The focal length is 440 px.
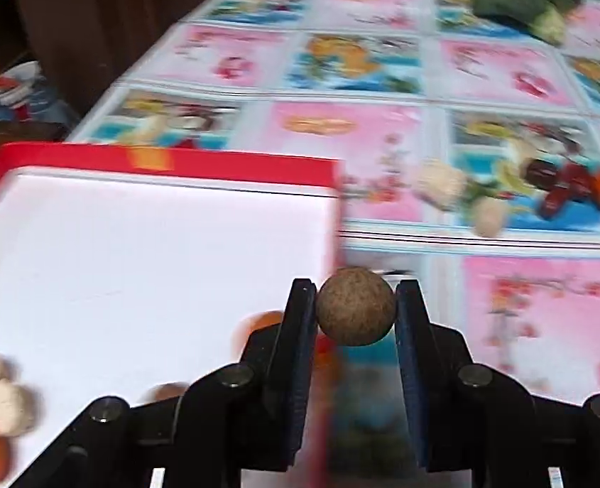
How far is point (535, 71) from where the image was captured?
1.188 feet

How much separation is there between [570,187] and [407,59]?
21.6cm

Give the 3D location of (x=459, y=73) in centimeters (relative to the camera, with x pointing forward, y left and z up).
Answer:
(36.5, -14.7, 15.7)

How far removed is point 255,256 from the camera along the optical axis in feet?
0.788

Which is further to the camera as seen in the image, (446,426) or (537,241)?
(537,241)

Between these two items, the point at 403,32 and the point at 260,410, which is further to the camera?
the point at 403,32

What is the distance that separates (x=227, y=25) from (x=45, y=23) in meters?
1.281

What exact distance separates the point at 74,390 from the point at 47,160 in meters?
0.183

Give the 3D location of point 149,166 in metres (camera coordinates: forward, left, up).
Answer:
(0.275, 0.101, 0.048)

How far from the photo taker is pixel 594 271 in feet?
0.696

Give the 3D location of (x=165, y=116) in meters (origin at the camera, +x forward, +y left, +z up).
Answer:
(0.348, 0.116, 0.104)

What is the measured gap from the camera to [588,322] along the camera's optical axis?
192mm

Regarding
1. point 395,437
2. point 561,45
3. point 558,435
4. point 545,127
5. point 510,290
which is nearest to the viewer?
point 558,435

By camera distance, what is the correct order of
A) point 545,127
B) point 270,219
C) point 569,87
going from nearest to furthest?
point 270,219 → point 545,127 → point 569,87

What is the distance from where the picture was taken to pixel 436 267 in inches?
9.09

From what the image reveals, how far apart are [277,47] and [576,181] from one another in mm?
320

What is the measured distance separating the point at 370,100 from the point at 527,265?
192mm

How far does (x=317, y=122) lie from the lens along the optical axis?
329 mm

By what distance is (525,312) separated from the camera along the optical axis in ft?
0.669

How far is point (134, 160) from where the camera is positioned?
0.275m

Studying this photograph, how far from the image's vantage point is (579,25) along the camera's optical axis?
17.08 inches

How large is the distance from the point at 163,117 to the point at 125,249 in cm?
14.8

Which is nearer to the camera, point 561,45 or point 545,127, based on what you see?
point 545,127
